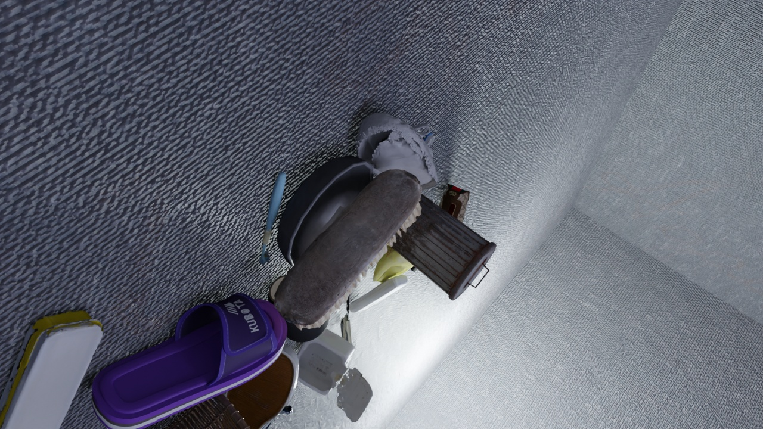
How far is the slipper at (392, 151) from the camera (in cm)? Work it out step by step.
Opposite edges: (356, 143), (435, 166)
Actual span across the view: about 12.6 cm
Span in pixels = sqrt((435 - 356)^2 + (166 - 143)^2) = 82 px
Focal length: about 550 px
Distance from the camera = focal length * actual span / span in pixels = 550 * 12.6 / 82 = 84.5 cm
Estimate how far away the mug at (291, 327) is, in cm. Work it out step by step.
Opposite edges: (269, 286), (318, 337)
Actual span across the view: about 11.1 cm
Span in pixels = sqrt((318 - 269)^2 + (337 - 286)^2) = 71 px
Distance from the camera = focal length * actual span / span in pixels = 550 * 11.1 / 71 = 86.0 cm
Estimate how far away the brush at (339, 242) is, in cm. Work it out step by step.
Opposite edges: (412, 174), (286, 320)
Actual span across the view: about 26.8 cm
Span in pixels = sqrt((412 - 286)^2 + (320 - 174)^2) = 193 px
Distance from the camera = focal length * actual span / span in pixels = 550 * 26.8 / 193 = 76.4 cm
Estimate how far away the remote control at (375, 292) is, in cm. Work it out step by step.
Opposite edges: (349, 312), (407, 276)
Actual span across the view: about 14.4 cm
Span in pixels = sqrt((407 - 349)^2 + (312 - 276)^2) = 68 px
Distance from the camera = focal length * actual span / span in pixels = 550 * 14.4 / 68 = 116.5 cm
